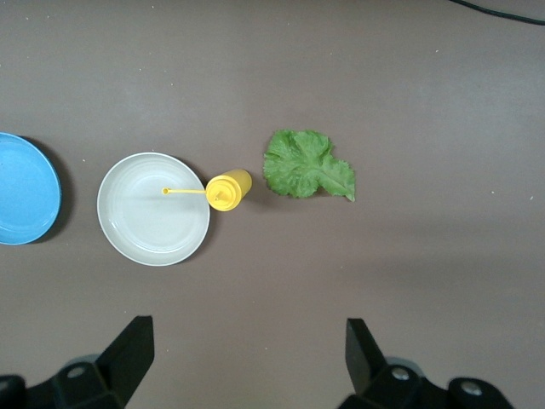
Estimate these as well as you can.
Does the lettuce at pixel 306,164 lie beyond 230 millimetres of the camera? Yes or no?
yes
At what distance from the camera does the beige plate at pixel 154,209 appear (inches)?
The beige plate at pixel 154,209 sits about 22.8 inches away.
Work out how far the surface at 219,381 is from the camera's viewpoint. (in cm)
Approximately 64.0 centimetres.
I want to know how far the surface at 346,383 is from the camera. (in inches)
It's about 24.6 inches away.
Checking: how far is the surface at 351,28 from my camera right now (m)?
Looks like 0.519 metres.
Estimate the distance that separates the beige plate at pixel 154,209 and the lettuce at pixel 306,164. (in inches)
Around 10.9 inches, point to point.
